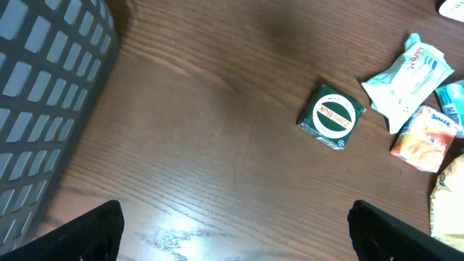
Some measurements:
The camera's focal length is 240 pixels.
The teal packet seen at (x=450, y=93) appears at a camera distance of 31.0 centimeters.
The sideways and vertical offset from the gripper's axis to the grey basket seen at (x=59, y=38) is 14.4 centimeters to the left and 5.6 centimeters up.
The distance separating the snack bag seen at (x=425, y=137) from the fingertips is 31.9 centimeters.
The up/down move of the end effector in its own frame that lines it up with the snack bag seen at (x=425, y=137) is 6.6 centimeters down.
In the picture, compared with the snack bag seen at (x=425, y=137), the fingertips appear lower.
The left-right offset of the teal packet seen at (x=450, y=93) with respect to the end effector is 28.9 centimeters to the right.
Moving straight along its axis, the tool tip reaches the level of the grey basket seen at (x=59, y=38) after 13.5 centimeters.
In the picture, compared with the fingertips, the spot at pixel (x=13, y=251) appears lower.
